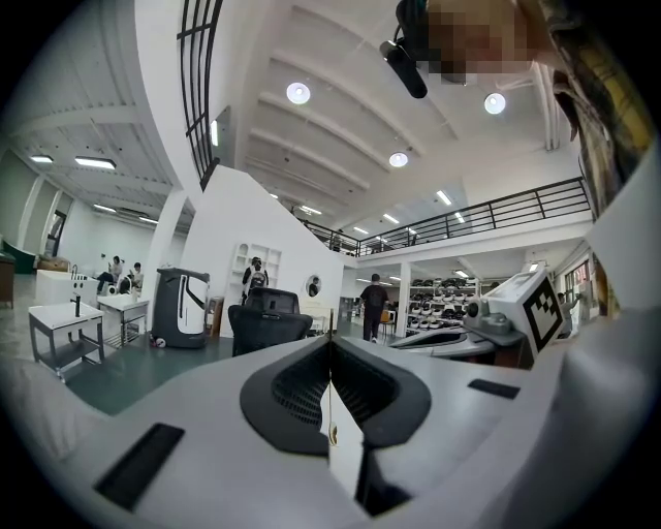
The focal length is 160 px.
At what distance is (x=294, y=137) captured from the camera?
4442mm

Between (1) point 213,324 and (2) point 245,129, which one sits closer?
(1) point 213,324

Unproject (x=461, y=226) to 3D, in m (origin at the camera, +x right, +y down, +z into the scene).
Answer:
(3.599, -0.990, 3.469)

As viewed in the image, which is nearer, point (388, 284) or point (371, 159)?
point (371, 159)

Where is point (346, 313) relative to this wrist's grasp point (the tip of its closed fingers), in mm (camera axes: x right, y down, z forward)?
(603, 1765, 5305)

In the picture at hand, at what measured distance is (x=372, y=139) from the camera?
420.6 cm

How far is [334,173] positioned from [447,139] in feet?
13.557

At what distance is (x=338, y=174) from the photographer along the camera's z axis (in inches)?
218.22

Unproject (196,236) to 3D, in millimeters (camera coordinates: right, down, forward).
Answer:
(-2648, -537, 2545)

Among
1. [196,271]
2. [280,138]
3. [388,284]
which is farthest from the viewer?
[388,284]

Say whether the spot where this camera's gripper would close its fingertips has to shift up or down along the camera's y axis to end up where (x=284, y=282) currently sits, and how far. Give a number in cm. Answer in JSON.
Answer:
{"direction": "down", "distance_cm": 37.5}

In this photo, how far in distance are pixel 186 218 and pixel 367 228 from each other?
6.948 meters

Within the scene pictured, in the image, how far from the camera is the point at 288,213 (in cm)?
364.8

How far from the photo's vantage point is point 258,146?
462.5 cm

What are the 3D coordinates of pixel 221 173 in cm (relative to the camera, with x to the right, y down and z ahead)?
(-250.5, -209.2, 290.6)

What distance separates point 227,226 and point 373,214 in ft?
17.220

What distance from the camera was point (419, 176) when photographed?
438.9 centimetres

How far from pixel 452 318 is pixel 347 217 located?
18.999ft

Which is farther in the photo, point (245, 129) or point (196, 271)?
point (245, 129)

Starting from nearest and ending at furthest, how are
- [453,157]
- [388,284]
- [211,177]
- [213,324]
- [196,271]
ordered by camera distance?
[213,324], [196,271], [211,177], [453,157], [388,284]

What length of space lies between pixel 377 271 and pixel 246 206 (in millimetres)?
4668

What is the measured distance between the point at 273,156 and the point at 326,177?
7.416ft

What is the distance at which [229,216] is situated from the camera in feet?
9.562

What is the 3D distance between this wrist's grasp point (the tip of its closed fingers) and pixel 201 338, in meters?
2.608

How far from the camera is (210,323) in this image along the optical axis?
83.62 inches

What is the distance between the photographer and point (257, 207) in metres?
3.253

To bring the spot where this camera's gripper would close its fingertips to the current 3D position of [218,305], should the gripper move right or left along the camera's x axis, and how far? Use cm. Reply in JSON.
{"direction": "left", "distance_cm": 193.4}
